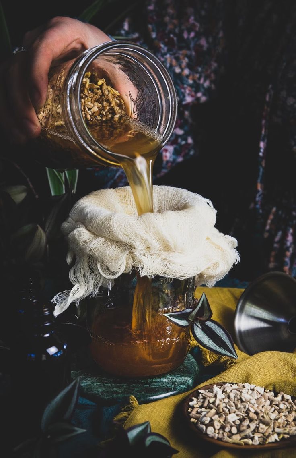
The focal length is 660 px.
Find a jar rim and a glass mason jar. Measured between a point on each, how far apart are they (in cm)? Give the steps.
Jar rim: at (77, 82), depth ≈ 45.1 cm
Glass mason jar: at (122, 77), depth ≈ 51.7 cm
Offset in the image plane ≈ 3.4 cm
Depth offset = 51.7 − 45.1 = 6.6 cm
Distance = √(offset in the image plane² + depth offset²) = √(3.4² + 6.6²) = 7.4 cm
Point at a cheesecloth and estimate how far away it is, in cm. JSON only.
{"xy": [143, 241], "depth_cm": 45.4}
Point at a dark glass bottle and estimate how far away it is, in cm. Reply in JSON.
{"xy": [36, 357], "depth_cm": 41.6}
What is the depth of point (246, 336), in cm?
54.6
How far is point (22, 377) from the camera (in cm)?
41.8
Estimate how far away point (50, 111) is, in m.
0.47
